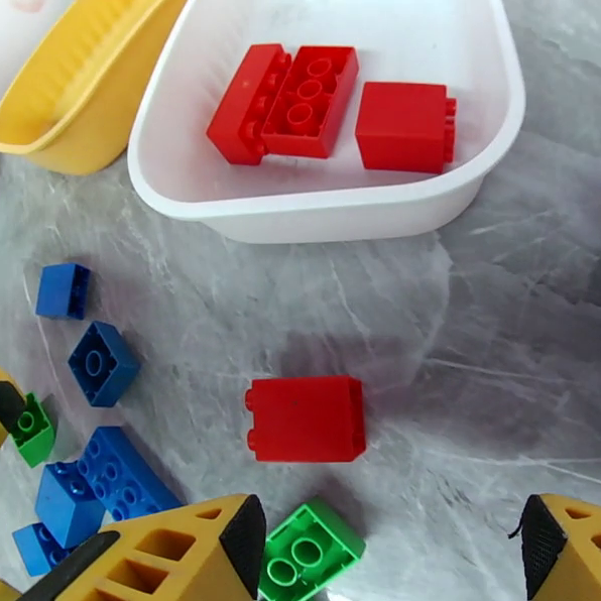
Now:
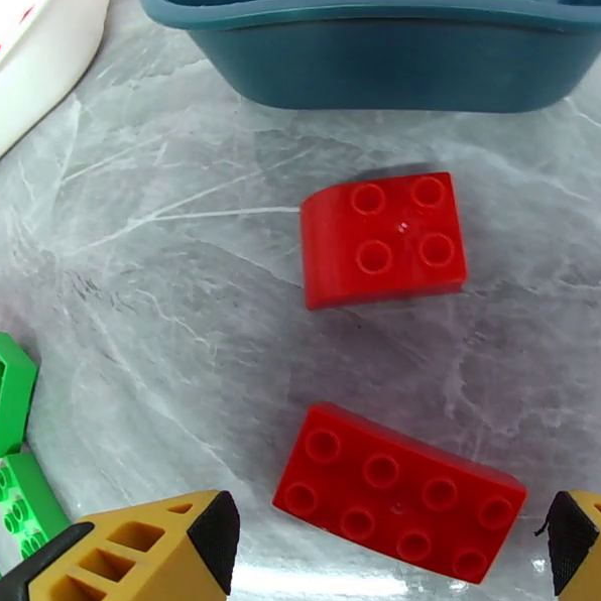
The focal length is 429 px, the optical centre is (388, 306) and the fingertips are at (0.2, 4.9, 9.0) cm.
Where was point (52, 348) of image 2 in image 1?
[389, 530]
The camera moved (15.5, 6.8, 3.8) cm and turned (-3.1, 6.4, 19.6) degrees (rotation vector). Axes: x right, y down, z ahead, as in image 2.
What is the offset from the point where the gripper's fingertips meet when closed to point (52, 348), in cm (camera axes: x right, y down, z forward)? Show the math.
Match in image 1: (389, 530)
Lens distortion: too large to triangulate
Depth ≈ 13.4 cm
Right of the camera ≈ -14.2 cm
Down from the camera ≈ 1.8 cm
From the fingertips = (right, down, depth) − fingertips = (-14.2, 1.8, 13.4) − (0.2, 4.9, 9.0) = (-14.4, -3.1, 4.4) cm
Between the fingers? no
